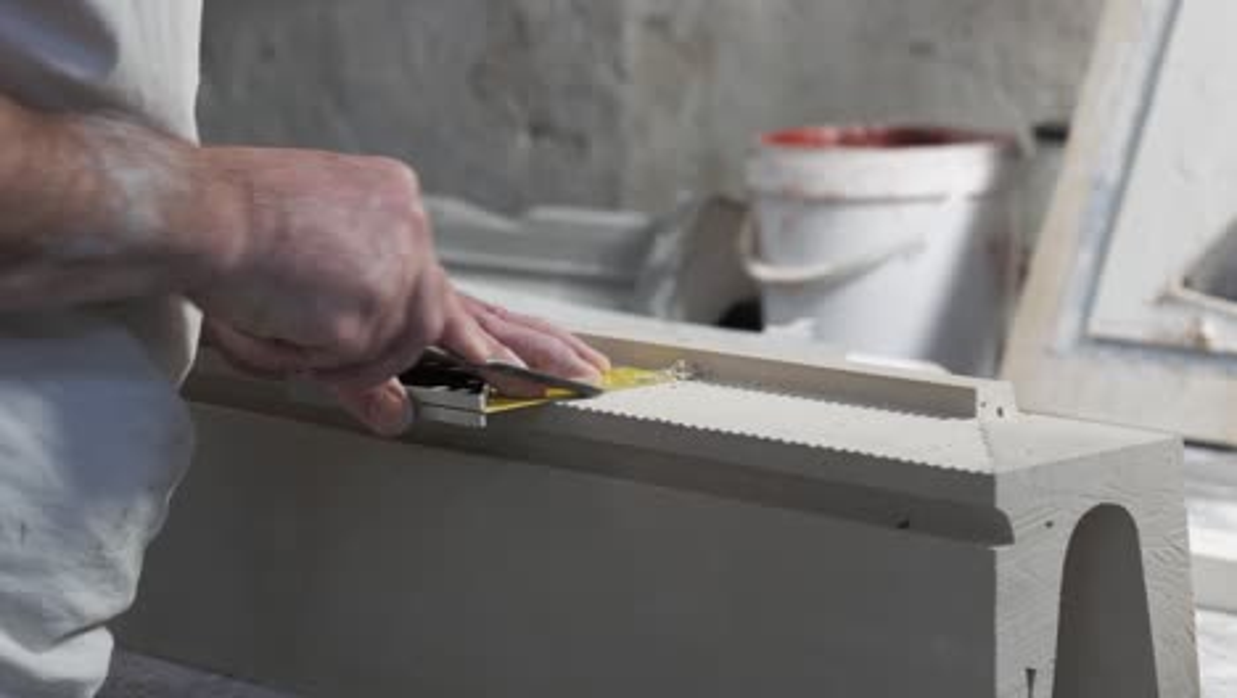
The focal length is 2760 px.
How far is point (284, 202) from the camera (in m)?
1.714
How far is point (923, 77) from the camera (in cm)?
314.6
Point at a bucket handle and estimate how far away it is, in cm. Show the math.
Pixel: (820, 268)
Endpoints: (744, 263), (923, 247)
Size in pixels = √((923 - 744)² + (263 - 247)²) = 180 px
Real size ≈ 19.0 cm
Depth = focal length · real size / size in pixels = 2760 · 19.0 / 180 = 291.3 cm
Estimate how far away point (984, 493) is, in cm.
175.8
